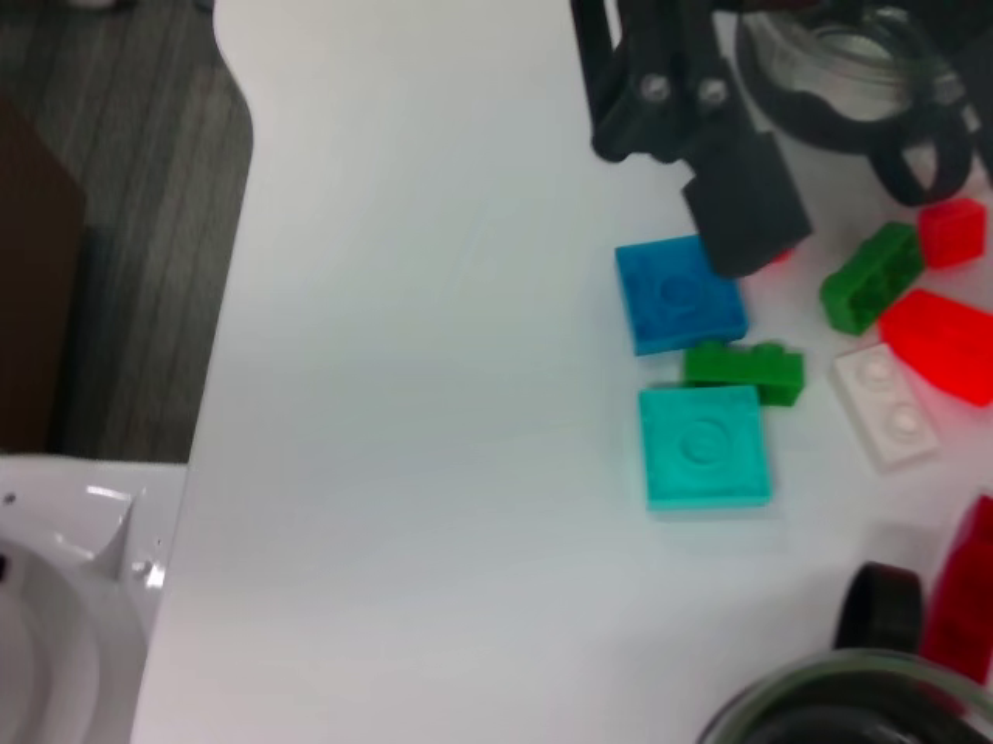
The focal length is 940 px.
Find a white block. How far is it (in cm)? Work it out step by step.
Position in the image: (885, 408)
Endpoints: (858, 351), (909, 462)
Size in the image = √((909 − 858)² + (462 − 351)²) = 122 px
Actual size ≈ 3.3 cm
Depth = focal length × actual size ÷ size in the image = 940 × 3.3 ÷ 122 = 25.4 cm
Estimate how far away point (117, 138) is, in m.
1.26
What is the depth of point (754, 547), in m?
0.25
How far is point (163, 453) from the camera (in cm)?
109.0
